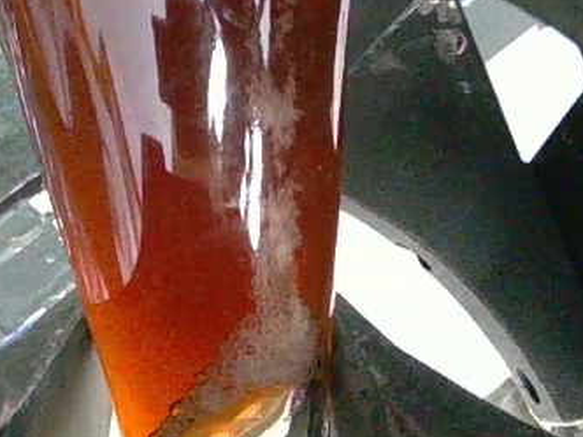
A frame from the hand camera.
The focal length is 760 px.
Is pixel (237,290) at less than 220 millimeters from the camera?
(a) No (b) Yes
b
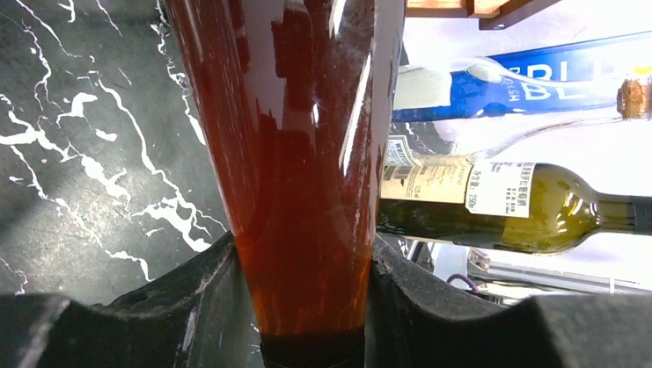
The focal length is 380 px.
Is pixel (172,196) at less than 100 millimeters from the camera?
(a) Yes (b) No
b
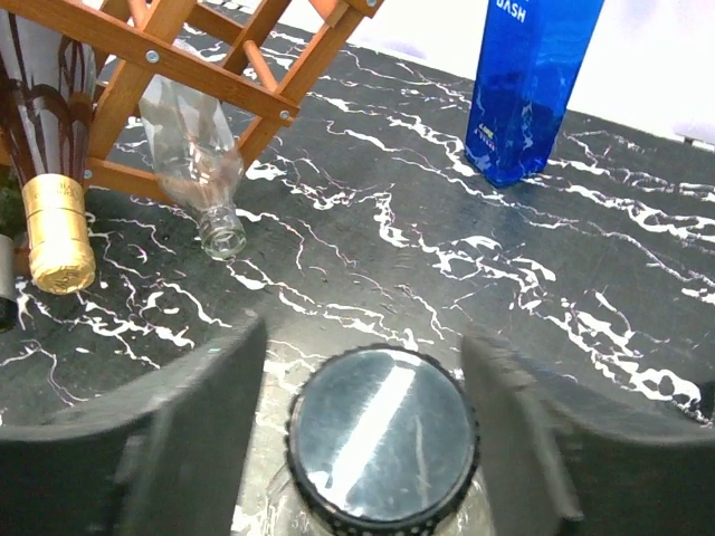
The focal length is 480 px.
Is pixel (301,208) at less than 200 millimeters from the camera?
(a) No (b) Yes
a
